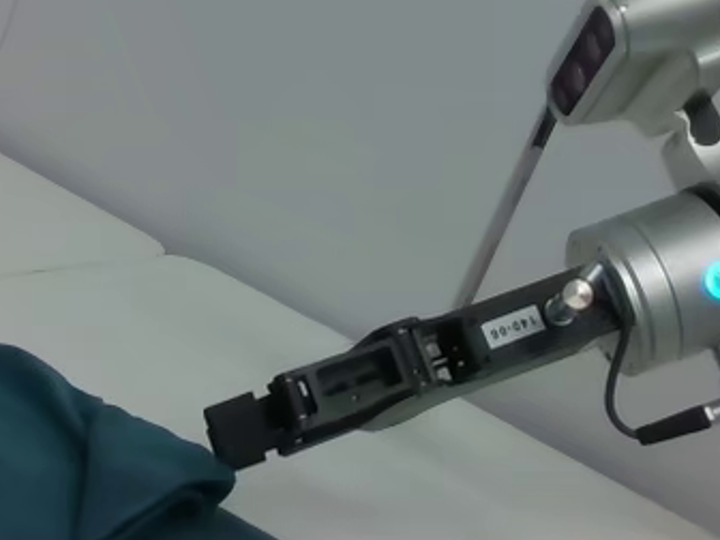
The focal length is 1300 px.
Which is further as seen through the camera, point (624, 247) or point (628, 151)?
point (628, 151)

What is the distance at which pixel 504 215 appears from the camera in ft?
2.711

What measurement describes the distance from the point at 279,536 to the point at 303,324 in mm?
310

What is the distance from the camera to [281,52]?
859 millimetres

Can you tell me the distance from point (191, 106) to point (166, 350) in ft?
0.844

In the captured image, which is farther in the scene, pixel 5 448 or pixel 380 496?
pixel 380 496

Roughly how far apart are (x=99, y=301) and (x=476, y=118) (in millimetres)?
271

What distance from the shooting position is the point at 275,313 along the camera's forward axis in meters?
0.823

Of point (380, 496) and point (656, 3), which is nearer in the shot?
point (656, 3)

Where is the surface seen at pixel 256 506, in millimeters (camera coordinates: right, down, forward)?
(-43, 99, 546)

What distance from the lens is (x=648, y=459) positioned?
806 mm

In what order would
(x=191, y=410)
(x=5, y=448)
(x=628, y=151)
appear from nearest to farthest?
(x=5, y=448) < (x=191, y=410) < (x=628, y=151)

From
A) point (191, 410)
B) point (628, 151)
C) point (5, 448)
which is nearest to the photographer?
point (5, 448)

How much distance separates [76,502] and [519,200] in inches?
16.98

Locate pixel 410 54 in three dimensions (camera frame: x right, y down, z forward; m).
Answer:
(0.032, -0.137, 0.834)

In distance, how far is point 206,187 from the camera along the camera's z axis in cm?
88.1

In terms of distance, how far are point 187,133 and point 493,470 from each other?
0.320 meters

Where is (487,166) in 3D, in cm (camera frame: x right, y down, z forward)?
(7.9, -6.5, 82.6)

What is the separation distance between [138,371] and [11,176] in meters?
0.293

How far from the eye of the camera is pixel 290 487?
0.579 metres

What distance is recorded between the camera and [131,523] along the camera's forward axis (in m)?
0.450

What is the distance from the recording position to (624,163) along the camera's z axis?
0.803m

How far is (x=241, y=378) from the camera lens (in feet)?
2.249
